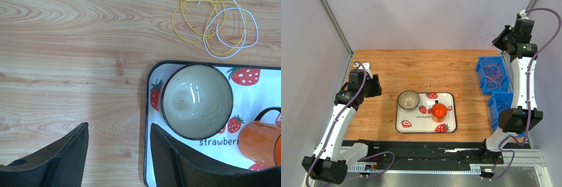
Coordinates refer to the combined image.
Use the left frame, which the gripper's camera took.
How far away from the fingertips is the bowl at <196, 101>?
Around 26.3 centimeters
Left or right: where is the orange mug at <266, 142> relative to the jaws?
Right
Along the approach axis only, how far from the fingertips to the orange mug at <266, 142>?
Around 8.4 centimeters
